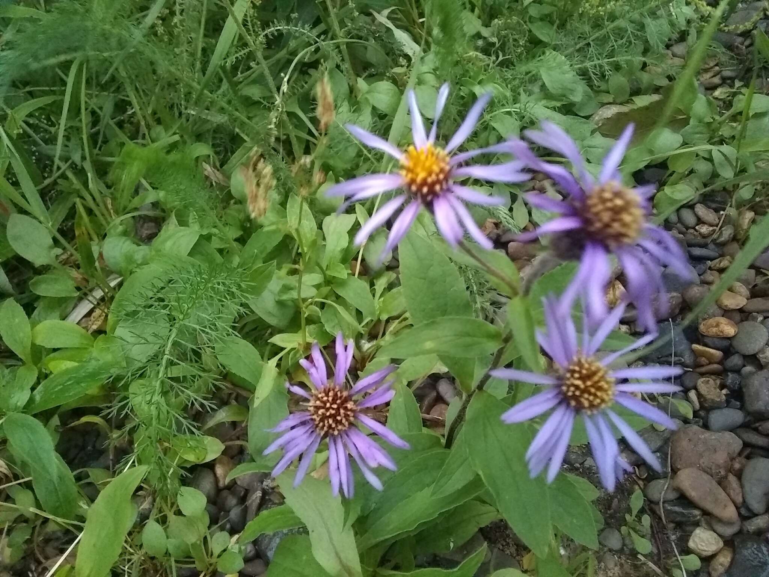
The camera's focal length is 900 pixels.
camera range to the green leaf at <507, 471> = 18.7 centimeters.
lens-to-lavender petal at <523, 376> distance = 17.9 centimeters.
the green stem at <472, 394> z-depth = 20.6 centimeters.
